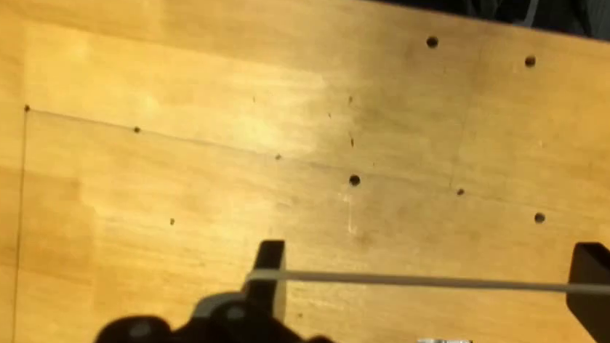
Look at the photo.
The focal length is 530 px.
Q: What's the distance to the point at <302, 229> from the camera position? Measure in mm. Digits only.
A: 474
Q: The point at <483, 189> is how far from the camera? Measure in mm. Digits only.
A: 447
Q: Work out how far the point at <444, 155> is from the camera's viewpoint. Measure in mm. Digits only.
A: 450
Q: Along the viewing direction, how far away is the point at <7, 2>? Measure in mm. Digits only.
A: 491
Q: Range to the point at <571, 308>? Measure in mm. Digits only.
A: 156
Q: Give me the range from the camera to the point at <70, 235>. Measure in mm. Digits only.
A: 509
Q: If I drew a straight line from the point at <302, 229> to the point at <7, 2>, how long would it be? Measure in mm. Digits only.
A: 331
